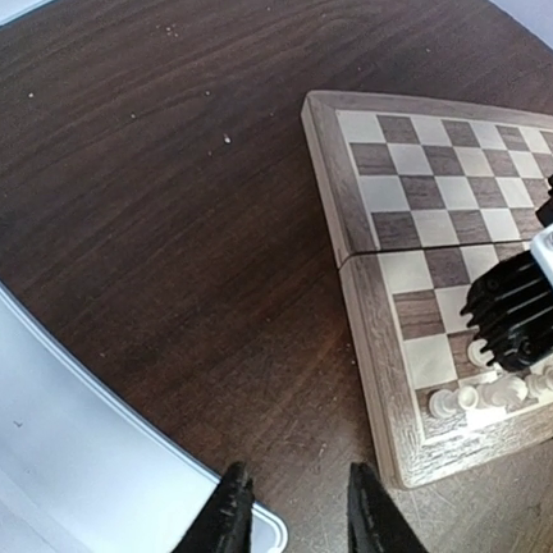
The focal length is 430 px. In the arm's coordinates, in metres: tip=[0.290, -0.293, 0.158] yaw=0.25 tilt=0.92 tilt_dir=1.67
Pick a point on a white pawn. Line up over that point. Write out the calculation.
White pawn: at (446, 405)
Where the gripper would land: (252, 472)
Error right in the image ≈ 0.104 m
Error up in the image ≈ 0.034 m
Image right, in the arm's axes = (cos(yaw), sin(yaw)) = (cos(0.25), sin(0.25)) = (0.969, 0.247)
Image up, in the arm's axes = (-sin(yaw), cos(yaw)) = (-0.247, 0.969)
Move = error right · image right + error up · image up = 0.104 · (0.969, 0.247) + 0.034 · (-0.247, 0.969) = (0.092, 0.059) m
Target = tip + move = (0.290, -0.293) + (0.092, 0.059) = (0.382, -0.234) m
Length of the move = √(0.092² + 0.059²) = 0.109 m
Lined up before the move (within 0.02 m)? 0.109 ≥ 0.02, so no
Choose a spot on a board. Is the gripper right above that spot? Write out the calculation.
Board: at (434, 184)
Where the gripper would land: (252, 472)
Error right in the image ≈ 0.122 m
Error up in the image ≈ 0.193 m
Image right, in the arm's axes = (cos(yaw), sin(yaw)) = (cos(0.25), sin(0.25)) = (0.969, 0.247)
Image up, in the arm's axes = (-sin(yaw), cos(yaw)) = (-0.247, 0.969)
Move = error right · image right + error up · image up = 0.122 · (0.969, 0.247) + 0.193 · (-0.247, 0.969) = (0.071, 0.217) m
Target = tip + move = (0.290, -0.293) + (0.071, 0.217) = (0.361, -0.076) m
Length of the move = √(0.071² + 0.217²) = 0.228 m
Lined up (within 0.02 m)? 0.228 ≥ 0.02, so no
